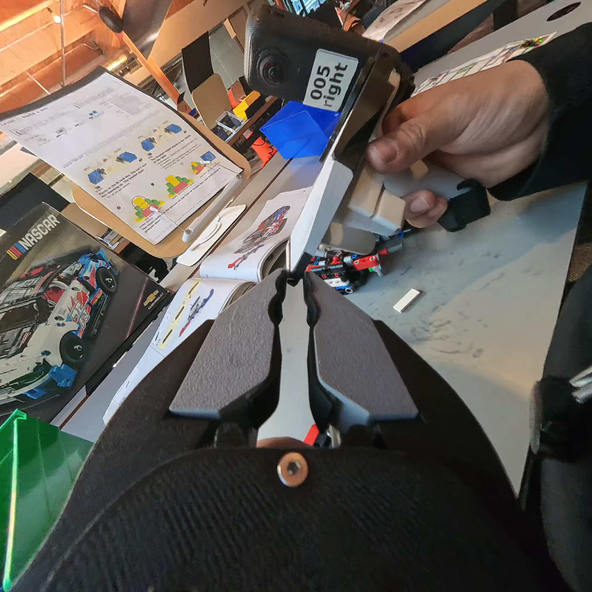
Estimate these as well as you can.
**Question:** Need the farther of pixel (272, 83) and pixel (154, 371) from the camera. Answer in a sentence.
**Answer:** In terms of distance to the camera, between pixel (272, 83) and pixel (154, 371) the larger belongs to pixel (272, 83).

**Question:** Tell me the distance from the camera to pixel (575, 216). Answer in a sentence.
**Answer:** The estimated depth of pixel (575, 216) from the camera is 7.2 inches.

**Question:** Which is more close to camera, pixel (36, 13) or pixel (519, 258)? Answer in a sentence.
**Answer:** From the camera's viewpoint, the closer of pixel (36, 13) and pixel (519, 258) is pixel (519, 258).

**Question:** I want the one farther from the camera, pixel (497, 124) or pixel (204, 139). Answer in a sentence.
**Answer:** When pixel (497, 124) and pixel (204, 139) are compared by camera distance, the farther is pixel (204, 139).

